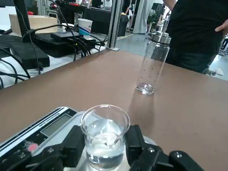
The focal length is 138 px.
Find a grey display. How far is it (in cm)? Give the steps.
Position in the image: (57, 125)
Edge pixels: (44, 134), (70, 115)
Size in pixels = √((70 - 44)² + (134 - 115)²) = 32 px
True size ≈ 5.3 cm
Depth = focal length × true size / size in pixels = 138 × 5.3 / 32 = 22.9 cm
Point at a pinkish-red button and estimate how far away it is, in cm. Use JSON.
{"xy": [33, 146], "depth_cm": 19.2}
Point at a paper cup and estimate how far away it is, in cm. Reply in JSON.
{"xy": [85, 28], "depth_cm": 67.1}
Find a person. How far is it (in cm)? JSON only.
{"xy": [196, 32], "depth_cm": 74.8}
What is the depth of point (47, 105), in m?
0.297
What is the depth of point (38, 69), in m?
0.432
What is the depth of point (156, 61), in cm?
36.3
